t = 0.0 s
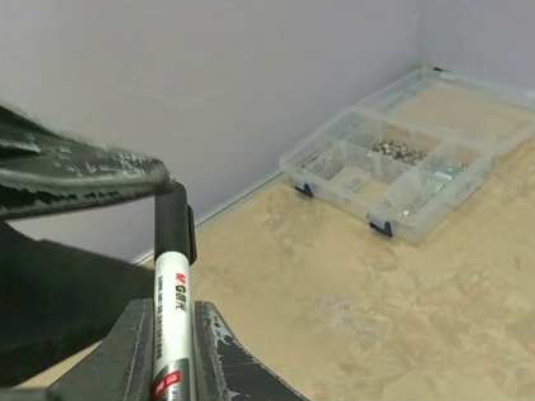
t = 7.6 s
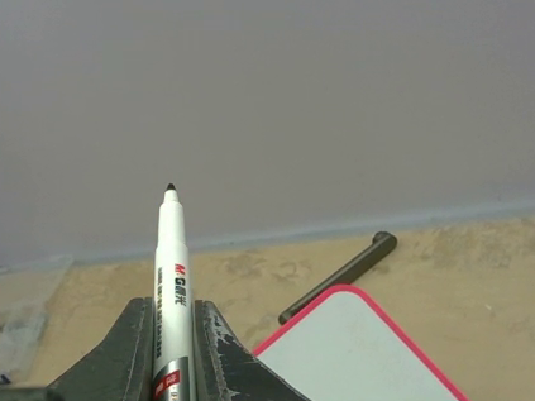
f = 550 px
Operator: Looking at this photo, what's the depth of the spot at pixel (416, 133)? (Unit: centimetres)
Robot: The spot at pixel (416, 133) sits 72.8 centimeters from the camera.
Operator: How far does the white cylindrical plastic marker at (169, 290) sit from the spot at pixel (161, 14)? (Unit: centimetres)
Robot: The Euclidean distance from the spot at pixel (161, 14) to the white cylindrical plastic marker at (169, 290) measures 59.4 centimeters.
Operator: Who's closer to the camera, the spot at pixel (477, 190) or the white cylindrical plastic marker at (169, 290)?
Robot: The spot at pixel (477, 190) and the white cylindrical plastic marker at (169, 290) differ in depth, and the closer of them is the white cylindrical plastic marker at (169, 290).
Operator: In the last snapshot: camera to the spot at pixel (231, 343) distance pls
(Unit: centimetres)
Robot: The scene depth at the spot at pixel (231, 343) is 10.5 centimeters.
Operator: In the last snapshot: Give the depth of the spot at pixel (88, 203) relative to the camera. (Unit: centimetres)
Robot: The depth of the spot at pixel (88, 203) is 87.7 centimeters.
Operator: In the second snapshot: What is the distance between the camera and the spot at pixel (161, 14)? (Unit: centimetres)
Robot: The spot at pixel (161, 14) lies at roughly 66.6 centimeters from the camera.
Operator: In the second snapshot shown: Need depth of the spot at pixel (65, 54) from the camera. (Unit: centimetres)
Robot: The spot at pixel (65, 54) lies at roughly 71.4 centimeters from the camera.
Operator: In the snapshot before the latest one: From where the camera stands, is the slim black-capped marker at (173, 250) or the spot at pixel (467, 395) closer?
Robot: Of the slim black-capped marker at (173, 250) and the spot at pixel (467, 395), nearest the camera position is the slim black-capped marker at (173, 250).
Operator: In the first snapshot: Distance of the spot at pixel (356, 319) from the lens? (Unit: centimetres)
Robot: The distance between the lens and the spot at pixel (356, 319) is 52.9 centimeters.
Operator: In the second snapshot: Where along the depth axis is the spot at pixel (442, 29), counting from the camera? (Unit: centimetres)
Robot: The camera is separated from the spot at pixel (442, 29) by 64.4 centimeters.
